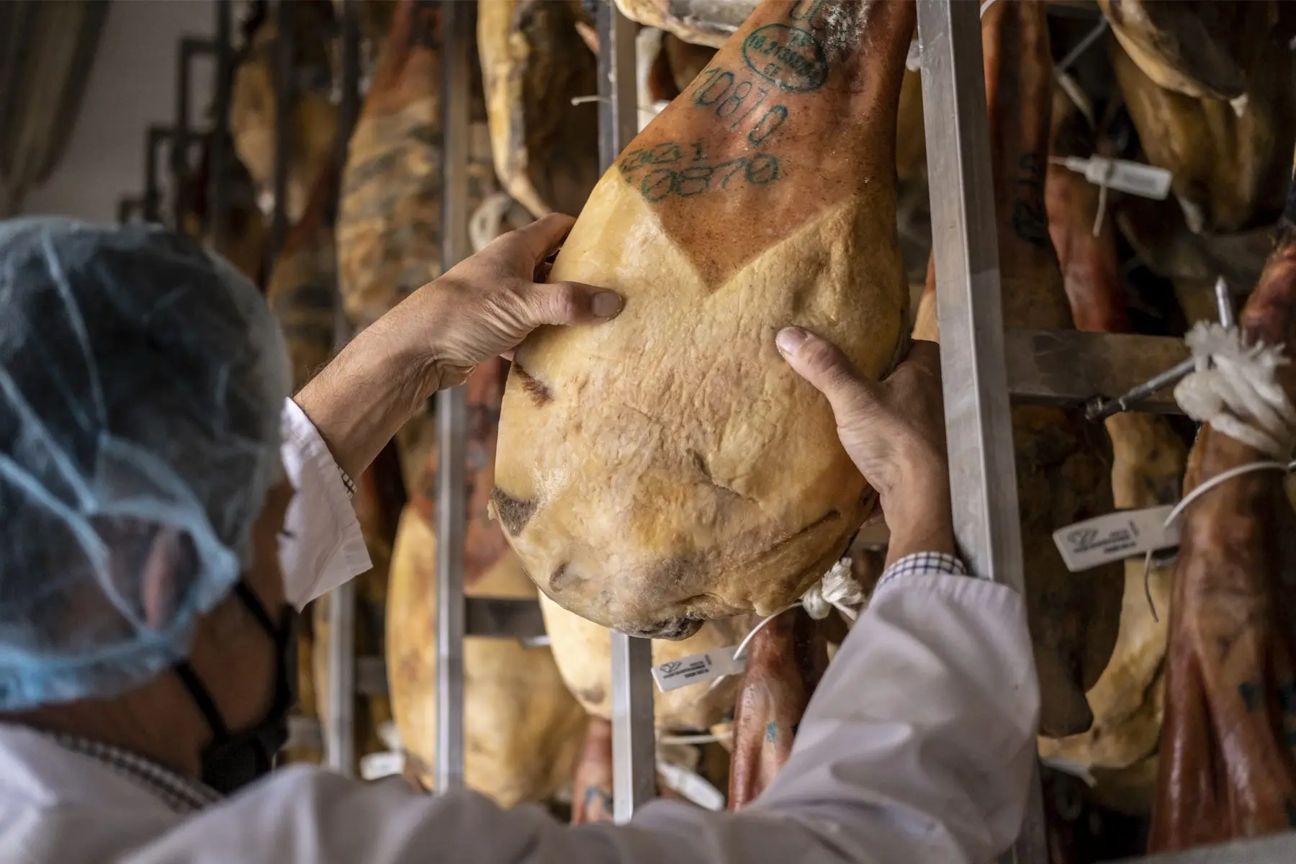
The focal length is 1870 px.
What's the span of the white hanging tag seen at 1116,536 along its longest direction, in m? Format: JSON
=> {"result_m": 0.077}
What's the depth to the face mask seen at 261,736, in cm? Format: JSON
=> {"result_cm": 106.1}
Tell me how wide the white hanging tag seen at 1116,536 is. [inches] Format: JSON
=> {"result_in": 1.2}
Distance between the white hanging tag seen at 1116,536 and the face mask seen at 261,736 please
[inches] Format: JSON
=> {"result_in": 21.3}
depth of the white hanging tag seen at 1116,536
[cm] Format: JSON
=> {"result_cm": 118.8}
